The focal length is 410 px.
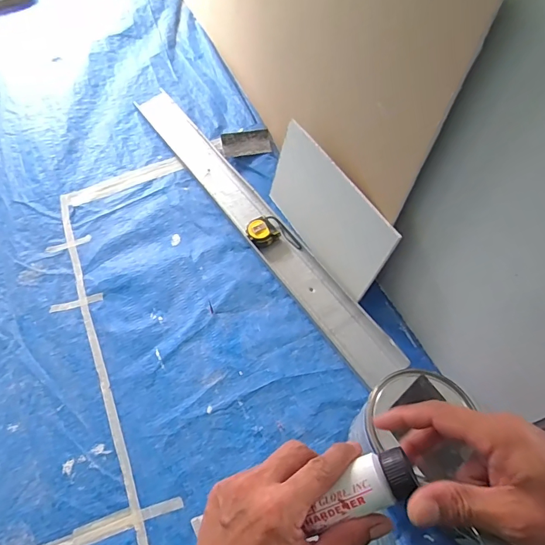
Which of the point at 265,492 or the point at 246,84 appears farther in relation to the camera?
the point at 246,84

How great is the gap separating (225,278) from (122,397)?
334 millimetres

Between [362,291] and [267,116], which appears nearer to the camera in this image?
[362,291]

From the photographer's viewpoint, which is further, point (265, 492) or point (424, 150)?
point (424, 150)

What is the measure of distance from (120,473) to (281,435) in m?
0.30

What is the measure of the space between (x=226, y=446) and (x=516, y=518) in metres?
0.60

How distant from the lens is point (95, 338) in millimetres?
892

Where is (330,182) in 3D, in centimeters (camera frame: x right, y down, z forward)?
(12.2, -18.9, 86.8)

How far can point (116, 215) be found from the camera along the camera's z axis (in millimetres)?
1070

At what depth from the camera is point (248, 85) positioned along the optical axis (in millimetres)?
1268

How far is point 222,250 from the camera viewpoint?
999mm

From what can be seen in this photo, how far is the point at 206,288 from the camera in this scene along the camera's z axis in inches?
37.13

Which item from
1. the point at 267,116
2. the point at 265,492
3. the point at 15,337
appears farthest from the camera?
the point at 267,116

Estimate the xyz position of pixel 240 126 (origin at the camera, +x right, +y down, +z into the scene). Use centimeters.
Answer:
(-9.3, -42.9, 120.5)

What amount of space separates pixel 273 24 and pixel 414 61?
0.55 meters

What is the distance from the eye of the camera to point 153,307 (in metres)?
0.93

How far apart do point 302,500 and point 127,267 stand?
2.709 feet

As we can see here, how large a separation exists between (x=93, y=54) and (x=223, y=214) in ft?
2.97

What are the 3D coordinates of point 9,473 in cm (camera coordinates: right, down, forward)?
(-49.4, 37.8, 75.6)

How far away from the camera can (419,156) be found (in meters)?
0.67

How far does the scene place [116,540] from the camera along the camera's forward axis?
0.69 metres

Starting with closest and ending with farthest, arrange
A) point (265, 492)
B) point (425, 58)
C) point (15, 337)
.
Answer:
point (265, 492), point (425, 58), point (15, 337)

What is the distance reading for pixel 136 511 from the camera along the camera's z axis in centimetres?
71.9
